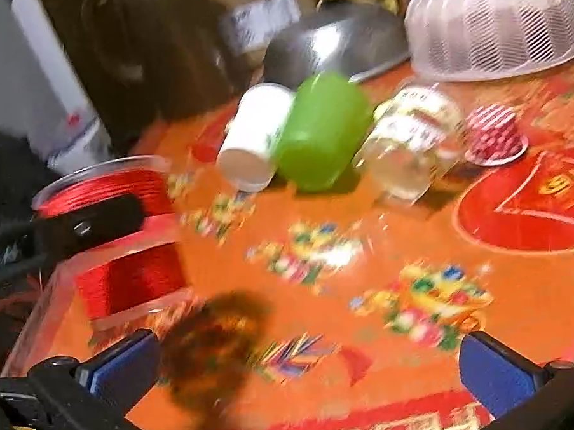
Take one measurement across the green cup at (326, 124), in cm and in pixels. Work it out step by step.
True size ≈ 10.1 cm
Endpoints: (300, 189), (346, 78)
Apparent size = √((346 - 300)² + (189 - 78)²) = 120 px
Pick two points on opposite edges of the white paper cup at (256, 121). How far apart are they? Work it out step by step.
True size ≈ 10.4 cm
Endpoints: (239, 190), (267, 83)
Apparent size = √((267 - 239)² + (190 - 83)²) = 111 px
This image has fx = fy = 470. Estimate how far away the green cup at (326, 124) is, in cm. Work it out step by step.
Depth = focal length · true size / apparent size = 470 · 10.1 / 120 = 39.6 cm
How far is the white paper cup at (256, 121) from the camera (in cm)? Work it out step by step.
Depth = focal length · true size / apparent size = 470 · 10.4 / 111 = 44.0 cm
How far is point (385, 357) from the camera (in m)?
0.238
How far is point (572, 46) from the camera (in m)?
0.414
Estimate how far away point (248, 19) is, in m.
0.743
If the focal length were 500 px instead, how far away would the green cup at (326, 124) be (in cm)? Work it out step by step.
Depth = focal length · true size / apparent size = 500 · 10.1 / 120 = 42.1 cm
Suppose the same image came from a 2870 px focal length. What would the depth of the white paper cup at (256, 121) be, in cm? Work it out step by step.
Depth = focal length · true size / apparent size = 2870 · 10.4 / 111 = 268.9 cm
